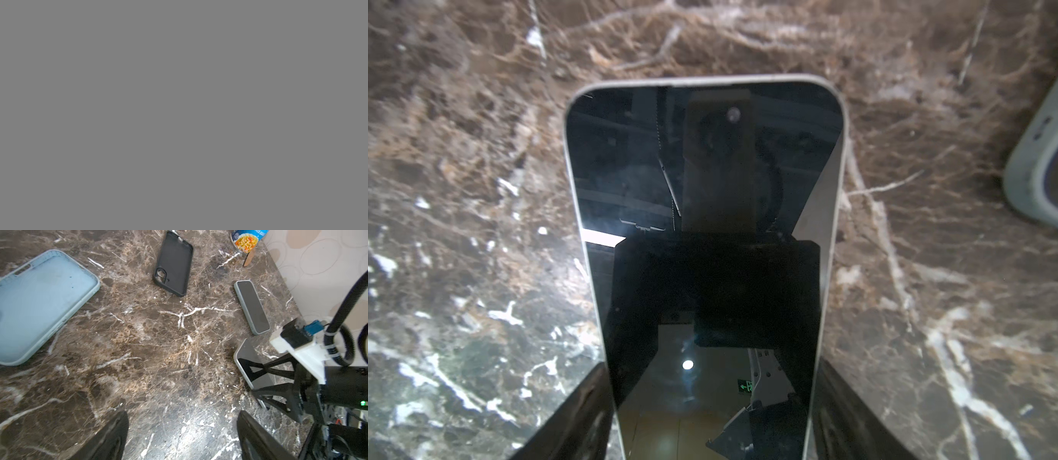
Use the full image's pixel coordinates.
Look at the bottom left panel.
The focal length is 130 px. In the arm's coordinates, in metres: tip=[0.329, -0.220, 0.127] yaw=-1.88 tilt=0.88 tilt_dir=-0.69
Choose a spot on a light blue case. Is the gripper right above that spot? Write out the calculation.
Light blue case: at (45, 306)
Where the gripper would land: (149, 405)
Error right in the image: about -0.146 m
Error up in the image: about 0.120 m
Image right, in the arm's axes = (cos(yaw), sin(yaw)) = (cos(-1.88), sin(-1.88)) = (-0.304, -0.953)
Image up, in the arm's axes = (-sin(yaw), cos(yaw)) = (0.953, -0.304)
Move = error right * image right + error up * image up = -0.146 * (-0.304, -0.953) + 0.120 * (0.953, -0.304) = (0.159, 0.103) m
Goal = tip + move = (0.329, -0.220) + (0.159, 0.103) = (0.488, -0.117) m
Distance to move = sqrt(0.159^2 + 0.103^2) = 0.189 m
Lined up (within 0.02 m)? 0.189 >= 0.02, so no
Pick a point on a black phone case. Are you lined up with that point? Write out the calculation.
Black phone case: at (173, 264)
Where the gripper would land: (149, 405)
Error right in the image: about 0.030 m
Error up in the image: about 0.266 m
Image right, in the arm's axes = (cos(yaw), sin(yaw)) = (cos(-1.88), sin(-1.88)) = (-0.304, -0.953)
Image up, in the arm's axes = (-sin(yaw), cos(yaw)) = (0.953, -0.304)
Move = error right * image right + error up * image up = 0.030 * (-0.304, -0.953) + 0.266 * (0.953, -0.304) = (0.244, -0.109) m
Goal = tip + move = (0.329, -0.220) + (0.244, -0.109) = (0.573, -0.329) m
Distance to move = sqrt(0.244^2 + (-0.109)^2) = 0.267 m
Lined up (within 0.02 m)? 0.267 >= 0.02, so no
